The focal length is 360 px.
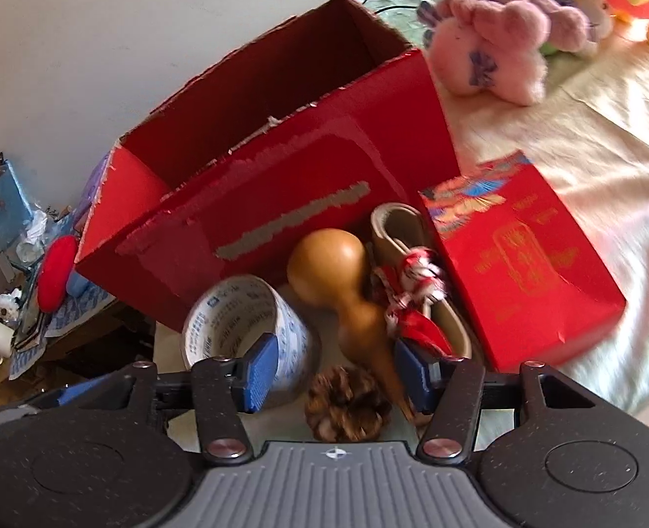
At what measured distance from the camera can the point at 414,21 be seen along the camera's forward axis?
0.442 metres

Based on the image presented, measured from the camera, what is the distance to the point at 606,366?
15.9 centimetres

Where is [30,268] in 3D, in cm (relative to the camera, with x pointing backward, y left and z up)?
(-76.3, 80.1, -2.2)

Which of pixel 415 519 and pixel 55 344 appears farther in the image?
pixel 55 344

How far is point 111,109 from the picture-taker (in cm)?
68.8

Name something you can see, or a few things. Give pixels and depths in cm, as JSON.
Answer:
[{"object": "tape roll", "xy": [244, 321], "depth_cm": 28.8}, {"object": "brown gourd", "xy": [338, 286], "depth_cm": 23.1}, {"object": "flat red gift box", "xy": [520, 262], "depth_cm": 17.6}, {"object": "pine cone", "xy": [345, 405], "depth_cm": 19.1}, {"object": "red patterned cloth", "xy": [417, 286], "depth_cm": 19.8}, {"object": "open red cardboard box", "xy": [289, 188], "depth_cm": 22.4}]

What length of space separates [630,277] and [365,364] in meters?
0.179

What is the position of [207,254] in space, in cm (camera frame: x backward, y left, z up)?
(-25.5, 8.4, 0.7)

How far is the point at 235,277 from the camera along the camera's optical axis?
0.249m

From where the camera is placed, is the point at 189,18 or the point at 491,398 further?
the point at 189,18

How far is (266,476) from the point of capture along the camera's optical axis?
5.1 centimetres

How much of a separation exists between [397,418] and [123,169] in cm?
34.9

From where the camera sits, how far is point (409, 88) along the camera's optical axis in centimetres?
18.5

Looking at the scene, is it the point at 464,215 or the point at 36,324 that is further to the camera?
the point at 36,324

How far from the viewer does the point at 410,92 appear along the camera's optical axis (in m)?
0.187

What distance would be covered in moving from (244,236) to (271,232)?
0.062 ft

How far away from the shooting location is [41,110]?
625 mm

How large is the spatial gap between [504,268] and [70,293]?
1.975 feet
